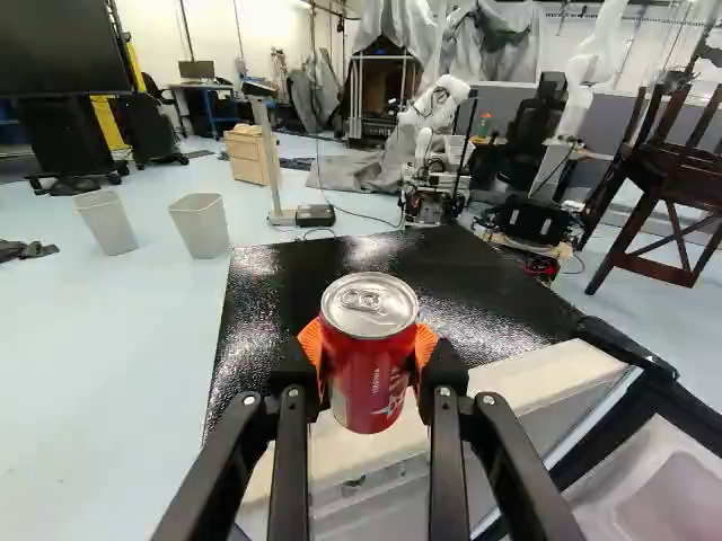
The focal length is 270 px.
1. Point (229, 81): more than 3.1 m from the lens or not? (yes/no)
yes
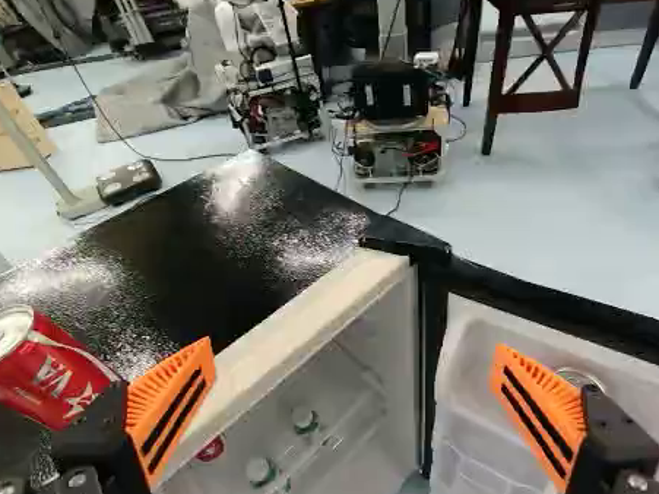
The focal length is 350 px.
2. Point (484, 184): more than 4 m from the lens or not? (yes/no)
no
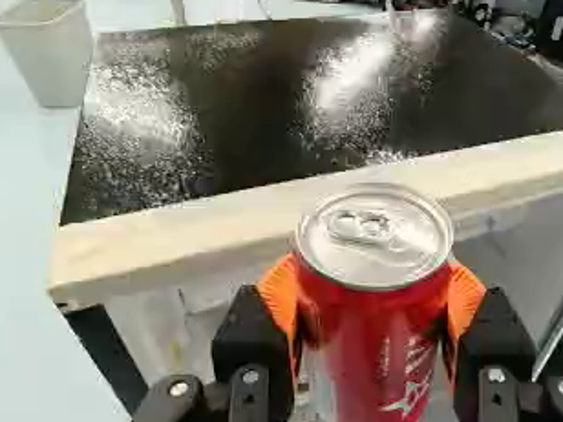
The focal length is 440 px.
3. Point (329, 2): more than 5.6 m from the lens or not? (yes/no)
no
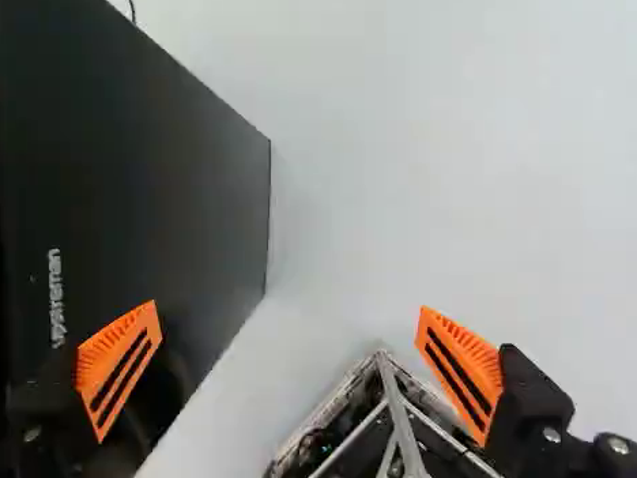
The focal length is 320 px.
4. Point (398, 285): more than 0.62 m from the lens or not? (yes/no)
yes
